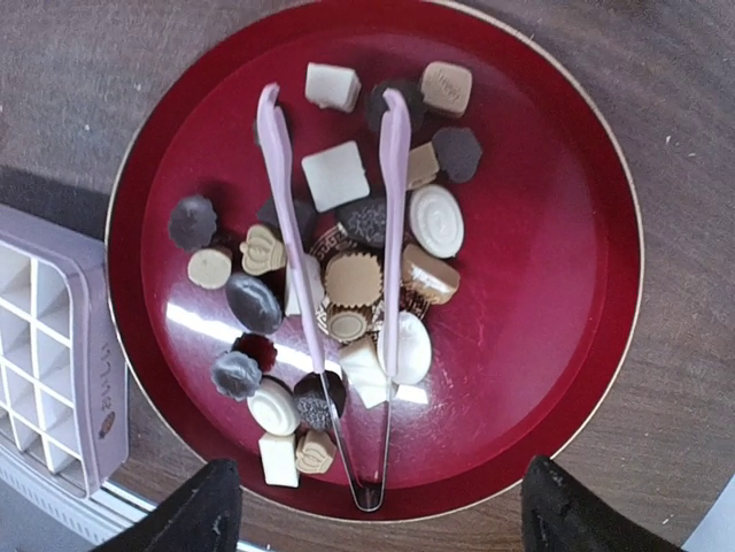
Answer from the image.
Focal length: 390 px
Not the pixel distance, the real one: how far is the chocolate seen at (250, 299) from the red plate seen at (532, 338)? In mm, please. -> Just about 158 mm.
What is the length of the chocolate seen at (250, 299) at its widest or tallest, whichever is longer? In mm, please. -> I make the chocolate seen at (250, 299) about 36 mm.
